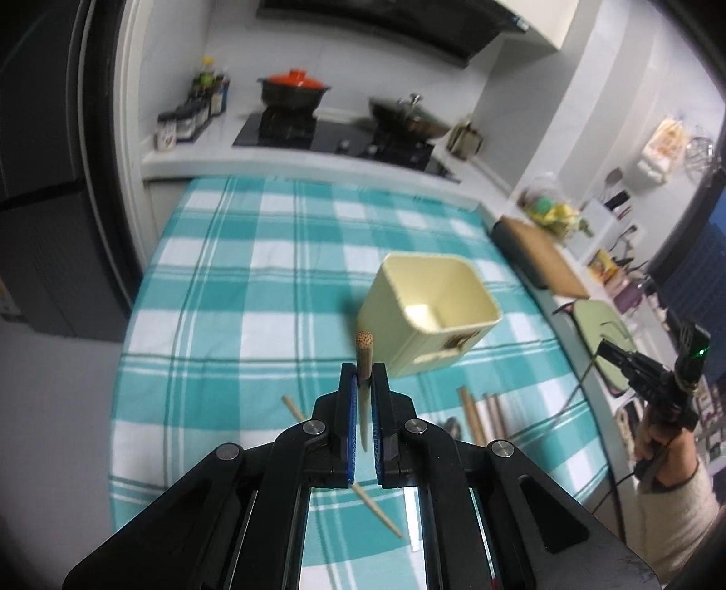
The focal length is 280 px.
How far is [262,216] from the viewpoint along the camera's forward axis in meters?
0.553

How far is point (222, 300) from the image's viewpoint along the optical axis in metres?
0.395

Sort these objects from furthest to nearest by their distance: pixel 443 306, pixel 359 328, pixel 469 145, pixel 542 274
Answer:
pixel 469 145
pixel 542 274
pixel 443 306
pixel 359 328

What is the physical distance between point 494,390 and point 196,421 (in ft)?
1.501

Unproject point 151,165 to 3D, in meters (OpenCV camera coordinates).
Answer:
(-0.537, -0.347, 0.509)

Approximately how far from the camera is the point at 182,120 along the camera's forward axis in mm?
543

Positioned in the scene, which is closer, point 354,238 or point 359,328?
point 359,328

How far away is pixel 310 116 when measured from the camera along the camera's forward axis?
31.61 inches

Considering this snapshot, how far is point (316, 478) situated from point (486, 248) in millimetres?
812

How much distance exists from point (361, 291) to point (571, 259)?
88.1cm

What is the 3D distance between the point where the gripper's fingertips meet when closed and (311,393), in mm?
241

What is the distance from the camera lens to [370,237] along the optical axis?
60.8 centimetres

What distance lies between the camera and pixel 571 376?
1.649 feet

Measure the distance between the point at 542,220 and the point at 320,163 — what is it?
0.820m

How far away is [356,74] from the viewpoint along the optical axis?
35.49 inches

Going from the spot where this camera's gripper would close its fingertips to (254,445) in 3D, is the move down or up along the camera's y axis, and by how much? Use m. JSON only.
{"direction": "down", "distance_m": 0.135}

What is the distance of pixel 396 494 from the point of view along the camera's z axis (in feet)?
0.930

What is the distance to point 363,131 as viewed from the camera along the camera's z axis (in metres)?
1.000

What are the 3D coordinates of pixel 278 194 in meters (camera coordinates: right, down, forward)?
(-0.197, -0.255, 0.619)

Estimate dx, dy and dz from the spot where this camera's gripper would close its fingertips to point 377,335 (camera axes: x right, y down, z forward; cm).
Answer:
(2.4, 1.2, 25.2)

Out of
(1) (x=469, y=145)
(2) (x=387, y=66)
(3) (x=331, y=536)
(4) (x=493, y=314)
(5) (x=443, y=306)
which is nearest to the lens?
(3) (x=331, y=536)

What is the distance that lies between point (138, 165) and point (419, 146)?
0.927 meters

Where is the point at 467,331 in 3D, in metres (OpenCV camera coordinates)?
(0.134, 0.039, 0.334)

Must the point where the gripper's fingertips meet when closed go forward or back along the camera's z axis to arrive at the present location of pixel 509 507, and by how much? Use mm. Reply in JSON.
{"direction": "back", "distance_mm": 91}

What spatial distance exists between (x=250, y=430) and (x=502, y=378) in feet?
1.387

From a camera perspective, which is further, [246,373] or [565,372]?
[565,372]
